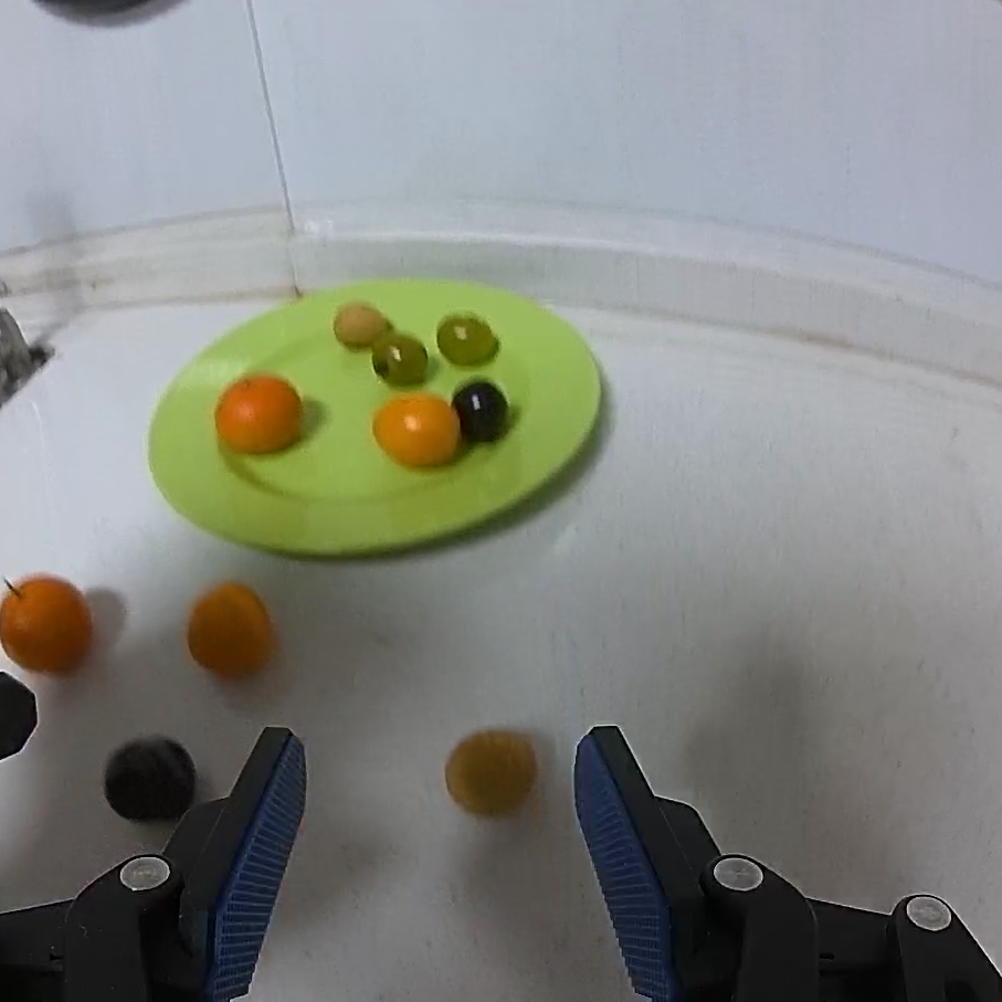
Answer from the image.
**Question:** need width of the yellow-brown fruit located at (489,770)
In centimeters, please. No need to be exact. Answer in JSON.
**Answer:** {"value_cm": 3}

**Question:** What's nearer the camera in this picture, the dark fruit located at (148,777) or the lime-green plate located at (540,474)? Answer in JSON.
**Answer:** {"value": "dark fruit"}

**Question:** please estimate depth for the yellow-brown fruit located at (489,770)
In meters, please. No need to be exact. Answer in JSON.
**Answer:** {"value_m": 0.18}

